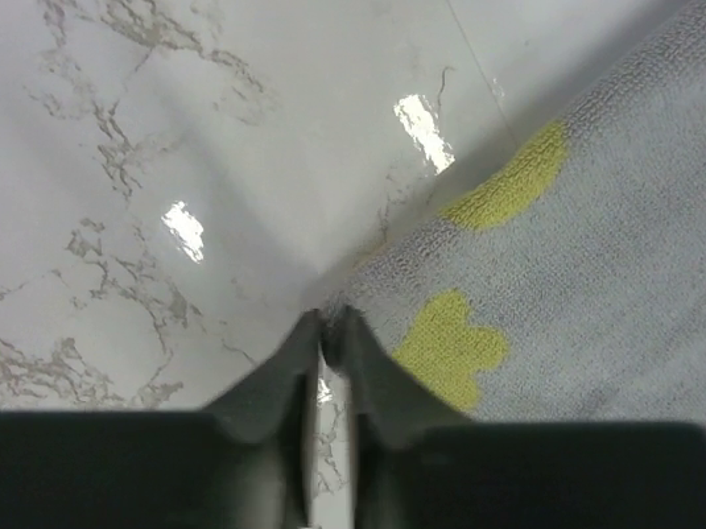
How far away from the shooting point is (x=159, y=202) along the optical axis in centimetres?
14.2

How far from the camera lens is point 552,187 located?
6.01 inches

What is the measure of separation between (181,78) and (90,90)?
0.077 ft

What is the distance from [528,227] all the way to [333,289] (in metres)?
0.061

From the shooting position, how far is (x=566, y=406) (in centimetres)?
17.9

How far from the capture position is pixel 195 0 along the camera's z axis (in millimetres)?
128

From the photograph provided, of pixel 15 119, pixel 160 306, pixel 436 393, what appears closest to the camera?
pixel 436 393

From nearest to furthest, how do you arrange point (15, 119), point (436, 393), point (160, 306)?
point (436, 393) → point (15, 119) → point (160, 306)

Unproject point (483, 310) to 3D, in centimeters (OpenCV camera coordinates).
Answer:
(4.0, 1.4, 16.1)

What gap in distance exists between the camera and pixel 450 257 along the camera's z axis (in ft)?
0.506

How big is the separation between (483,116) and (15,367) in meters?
0.157

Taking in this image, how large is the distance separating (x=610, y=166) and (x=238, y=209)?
10.9 cm

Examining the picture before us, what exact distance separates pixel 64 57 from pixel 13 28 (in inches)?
0.50

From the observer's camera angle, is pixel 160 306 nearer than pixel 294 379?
No

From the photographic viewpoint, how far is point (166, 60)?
0.431 feet

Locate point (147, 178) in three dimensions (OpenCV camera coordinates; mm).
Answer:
(-57, -24, 140)

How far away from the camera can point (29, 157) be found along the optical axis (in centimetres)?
13.3

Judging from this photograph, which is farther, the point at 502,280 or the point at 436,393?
the point at 502,280

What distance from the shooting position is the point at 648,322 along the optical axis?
0.568 ft

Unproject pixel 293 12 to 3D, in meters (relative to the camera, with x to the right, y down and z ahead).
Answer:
(-0.016, -0.066, 0.133)

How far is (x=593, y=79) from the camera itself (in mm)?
152
